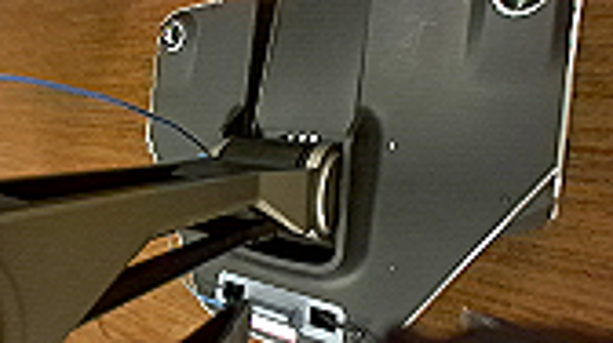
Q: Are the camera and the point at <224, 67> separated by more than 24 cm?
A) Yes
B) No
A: A
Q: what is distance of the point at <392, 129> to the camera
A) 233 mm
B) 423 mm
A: B
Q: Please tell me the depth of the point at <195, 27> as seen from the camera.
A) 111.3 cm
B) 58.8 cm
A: B
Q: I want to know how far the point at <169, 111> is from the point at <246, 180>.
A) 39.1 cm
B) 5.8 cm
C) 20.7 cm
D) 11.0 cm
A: A
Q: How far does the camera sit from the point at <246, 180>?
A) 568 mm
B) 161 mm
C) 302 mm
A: C
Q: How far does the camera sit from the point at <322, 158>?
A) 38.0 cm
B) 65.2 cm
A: A
